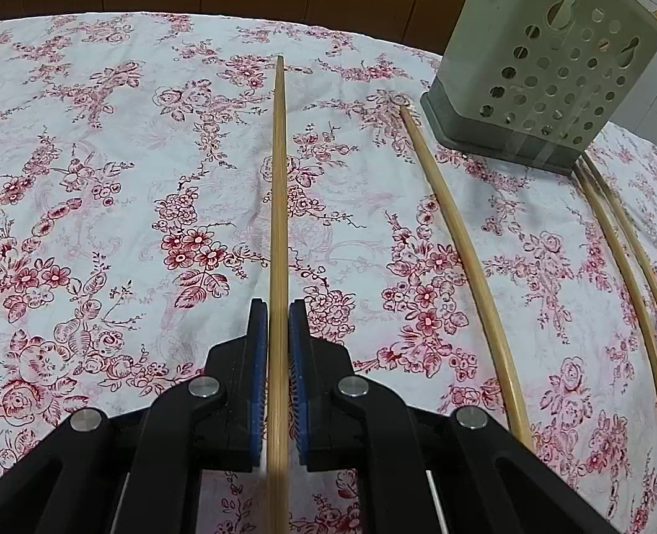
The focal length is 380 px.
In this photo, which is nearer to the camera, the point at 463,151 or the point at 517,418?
the point at 517,418

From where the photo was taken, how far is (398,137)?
215mm

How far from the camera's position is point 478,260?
17.3 cm

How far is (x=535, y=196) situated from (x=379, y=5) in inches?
50.00

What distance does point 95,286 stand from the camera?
12.1 cm

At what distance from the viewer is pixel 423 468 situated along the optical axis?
62mm

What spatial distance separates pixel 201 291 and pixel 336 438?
0.082 metres

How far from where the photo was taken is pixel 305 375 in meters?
0.089

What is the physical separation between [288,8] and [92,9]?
749 millimetres

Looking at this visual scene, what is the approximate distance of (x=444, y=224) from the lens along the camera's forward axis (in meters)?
0.184

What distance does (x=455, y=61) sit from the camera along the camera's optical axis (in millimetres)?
203

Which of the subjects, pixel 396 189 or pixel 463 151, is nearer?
pixel 396 189

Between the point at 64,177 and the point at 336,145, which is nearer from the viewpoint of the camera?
the point at 64,177

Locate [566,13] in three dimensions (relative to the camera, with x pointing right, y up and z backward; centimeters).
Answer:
(13.3, 12.5, -14.0)

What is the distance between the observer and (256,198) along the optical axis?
163mm

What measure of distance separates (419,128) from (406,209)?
0.078 metres

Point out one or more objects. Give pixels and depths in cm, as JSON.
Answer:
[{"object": "loose chopstick", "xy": [467, 248], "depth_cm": 17.4}, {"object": "floral tabletop", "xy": [31, 186], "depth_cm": 13.3}]

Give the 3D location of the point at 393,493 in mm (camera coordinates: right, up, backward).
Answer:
(12, -38, -56)
